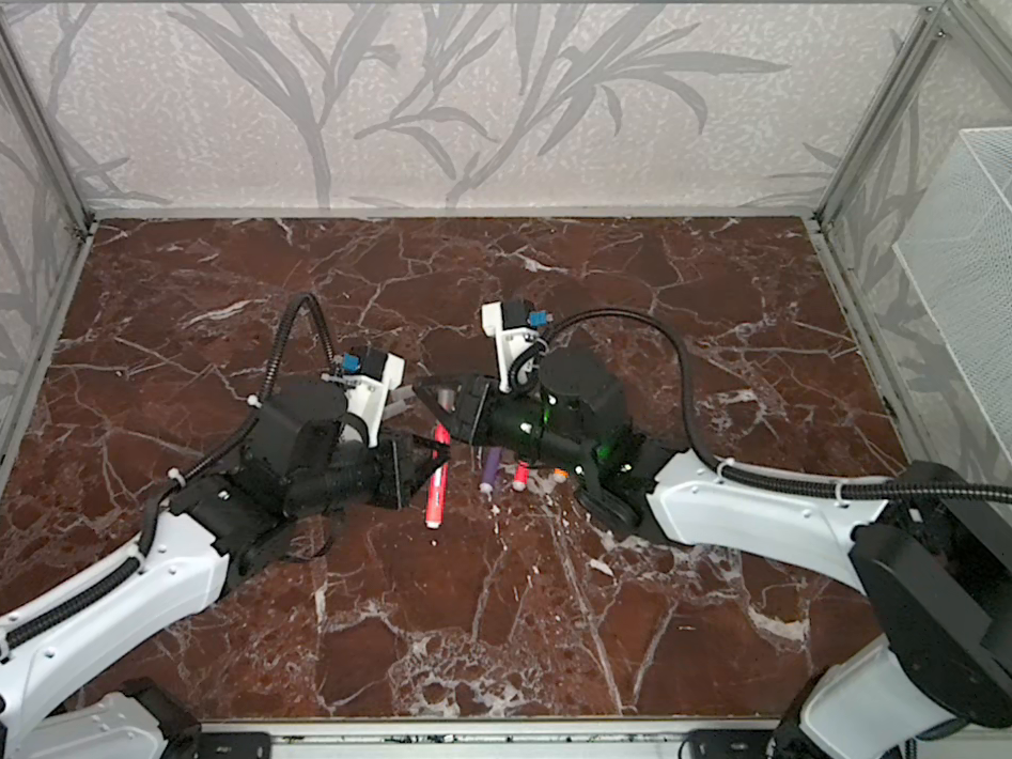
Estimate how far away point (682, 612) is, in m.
0.854
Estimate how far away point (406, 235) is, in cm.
121.5
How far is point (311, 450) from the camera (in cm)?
63.3
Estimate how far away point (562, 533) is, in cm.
91.2
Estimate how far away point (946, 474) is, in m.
0.489
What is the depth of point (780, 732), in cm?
67.4
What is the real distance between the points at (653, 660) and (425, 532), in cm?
27.5
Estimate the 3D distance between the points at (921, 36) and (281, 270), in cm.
91.7
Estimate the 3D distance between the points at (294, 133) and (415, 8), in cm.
27.0
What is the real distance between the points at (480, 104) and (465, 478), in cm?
52.8
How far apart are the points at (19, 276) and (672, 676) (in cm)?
97.9
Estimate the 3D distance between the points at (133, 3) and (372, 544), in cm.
73.6
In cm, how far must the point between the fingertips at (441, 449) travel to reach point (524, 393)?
10.9
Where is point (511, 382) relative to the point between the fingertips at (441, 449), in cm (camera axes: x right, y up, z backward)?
6.5, 7.4, 4.9
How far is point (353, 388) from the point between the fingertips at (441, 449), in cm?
12.7
